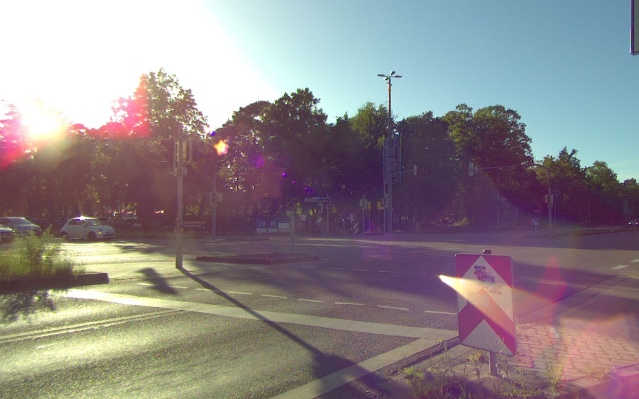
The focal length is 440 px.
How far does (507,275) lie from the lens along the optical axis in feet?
32.7

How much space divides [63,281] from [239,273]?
11.2 ft

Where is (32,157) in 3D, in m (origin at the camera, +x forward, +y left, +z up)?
(70.66, 45.11, 6.30)

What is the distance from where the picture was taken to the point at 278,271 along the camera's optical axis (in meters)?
10.3

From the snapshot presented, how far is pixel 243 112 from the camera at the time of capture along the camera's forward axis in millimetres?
66500

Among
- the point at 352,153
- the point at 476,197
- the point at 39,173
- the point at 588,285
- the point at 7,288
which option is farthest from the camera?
the point at 39,173

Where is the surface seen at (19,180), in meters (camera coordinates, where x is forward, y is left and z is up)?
(70.26, 46.75, 2.77)

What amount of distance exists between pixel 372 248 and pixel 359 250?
116 centimetres

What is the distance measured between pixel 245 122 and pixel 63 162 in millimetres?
28367

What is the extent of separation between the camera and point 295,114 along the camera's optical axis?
65.4 m

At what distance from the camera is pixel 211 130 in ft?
212

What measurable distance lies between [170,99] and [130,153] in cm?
803

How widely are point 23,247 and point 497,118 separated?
7485 centimetres

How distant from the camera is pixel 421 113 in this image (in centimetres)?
6698

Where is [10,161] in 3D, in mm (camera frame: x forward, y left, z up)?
(73631, 50346, 5946)

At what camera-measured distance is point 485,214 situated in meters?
70.9

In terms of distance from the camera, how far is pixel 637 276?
392 inches

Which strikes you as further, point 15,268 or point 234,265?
point 234,265

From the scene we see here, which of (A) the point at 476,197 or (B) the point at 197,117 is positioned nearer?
(B) the point at 197,117

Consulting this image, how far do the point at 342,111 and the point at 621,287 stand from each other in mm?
51084

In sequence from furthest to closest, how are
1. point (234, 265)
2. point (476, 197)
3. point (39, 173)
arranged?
point (39, 173), point (476, 197), point (234, 265)

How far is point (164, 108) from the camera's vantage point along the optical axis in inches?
1997

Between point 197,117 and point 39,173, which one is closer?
point 197,117
